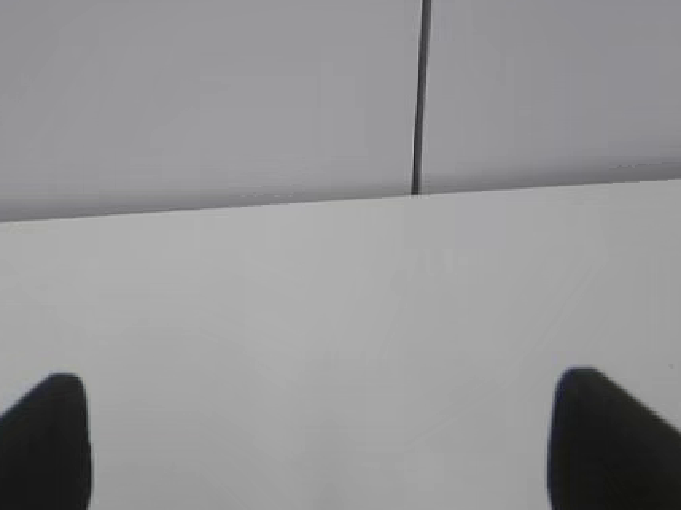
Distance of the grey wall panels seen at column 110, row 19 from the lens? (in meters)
~0.488 m
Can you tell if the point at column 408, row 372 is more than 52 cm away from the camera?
No
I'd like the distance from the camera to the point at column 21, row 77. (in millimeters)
~507 mm
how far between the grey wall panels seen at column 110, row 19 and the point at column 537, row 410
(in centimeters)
~34.5 cm
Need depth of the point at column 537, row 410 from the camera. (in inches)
~15.5 in
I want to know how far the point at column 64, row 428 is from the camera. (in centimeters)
~10.7 cm
